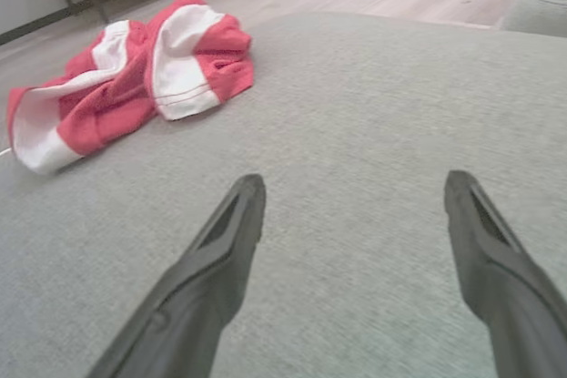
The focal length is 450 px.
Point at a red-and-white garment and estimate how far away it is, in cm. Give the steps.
Pixel: (163, 67)
Edges: (8, 126), (244, 32)
Size in pixels = √((244 - 8)² + (126 - 32)²) = 254 px
Real size ≈ 17.5 cm
Distance from the camera = focal length · real size / size in pixels = 450 · 17.5 / 254 = 31.0 cm
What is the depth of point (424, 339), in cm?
15.6
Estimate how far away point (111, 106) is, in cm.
32.9
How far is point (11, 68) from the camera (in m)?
1.639
